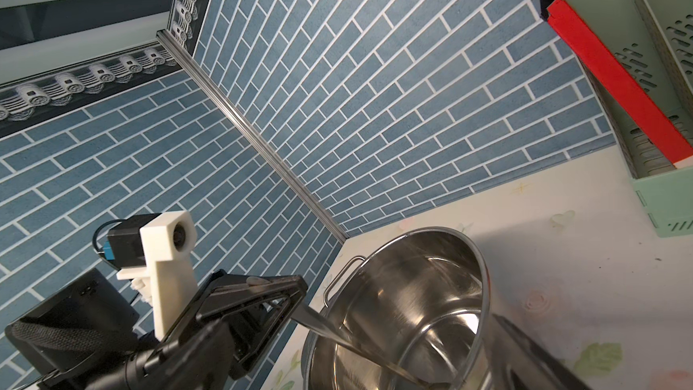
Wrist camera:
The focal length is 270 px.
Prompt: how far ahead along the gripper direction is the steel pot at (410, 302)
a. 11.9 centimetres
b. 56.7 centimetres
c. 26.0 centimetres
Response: c

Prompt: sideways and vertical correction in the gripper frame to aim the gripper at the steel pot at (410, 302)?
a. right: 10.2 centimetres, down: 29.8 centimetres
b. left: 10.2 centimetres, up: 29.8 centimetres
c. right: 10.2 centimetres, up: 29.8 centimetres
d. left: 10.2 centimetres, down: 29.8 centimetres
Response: a

